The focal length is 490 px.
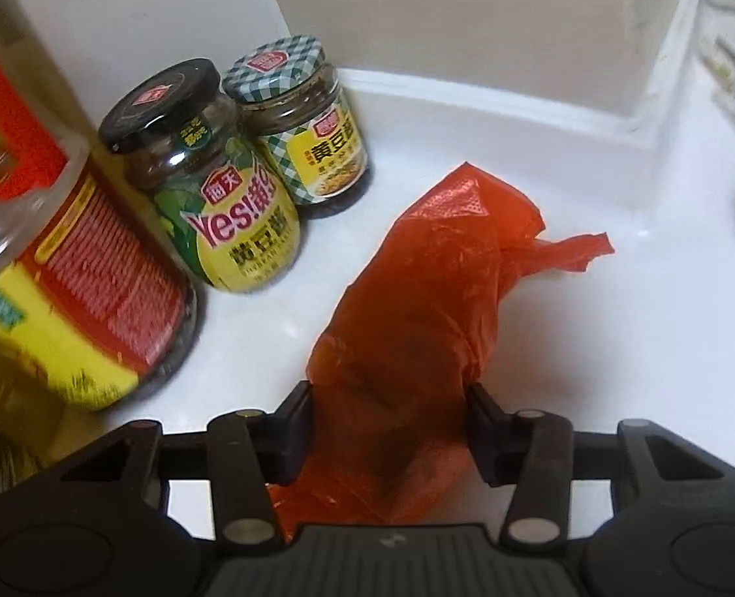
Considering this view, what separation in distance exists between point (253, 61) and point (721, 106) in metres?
0.315

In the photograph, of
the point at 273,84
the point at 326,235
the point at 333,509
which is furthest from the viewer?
the point at 326,235

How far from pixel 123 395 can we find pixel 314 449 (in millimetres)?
153

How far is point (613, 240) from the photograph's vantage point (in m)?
0.225

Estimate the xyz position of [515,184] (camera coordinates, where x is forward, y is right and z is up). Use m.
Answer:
(0.259, 0.083, 0.063)

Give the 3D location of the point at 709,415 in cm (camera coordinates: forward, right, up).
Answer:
(16.1, 14.1, -5.1)

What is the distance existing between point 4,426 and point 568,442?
23.8 centimetres

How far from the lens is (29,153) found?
0.159 metres

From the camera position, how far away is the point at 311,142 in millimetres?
253

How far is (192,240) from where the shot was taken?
23.1 centimetres

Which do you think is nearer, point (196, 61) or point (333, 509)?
point (333, 509)

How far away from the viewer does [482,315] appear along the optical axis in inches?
5.62

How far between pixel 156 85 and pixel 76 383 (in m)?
0.153

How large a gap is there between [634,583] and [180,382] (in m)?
0.248

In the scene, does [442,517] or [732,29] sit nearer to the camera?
[442,517]

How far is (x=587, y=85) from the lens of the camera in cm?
19.4

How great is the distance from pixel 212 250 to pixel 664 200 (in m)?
0.243

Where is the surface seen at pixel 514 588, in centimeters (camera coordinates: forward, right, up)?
(5.0, 1.7, -3.6)

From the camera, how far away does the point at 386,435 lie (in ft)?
0.425

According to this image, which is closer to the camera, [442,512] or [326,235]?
[442,512]

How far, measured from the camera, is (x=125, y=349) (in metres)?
0.220

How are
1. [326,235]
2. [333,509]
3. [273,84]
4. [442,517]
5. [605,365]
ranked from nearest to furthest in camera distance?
[333,509] → [442,517] → [605,365] → [273,84] → [326,235]

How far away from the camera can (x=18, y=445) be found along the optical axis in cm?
18.3
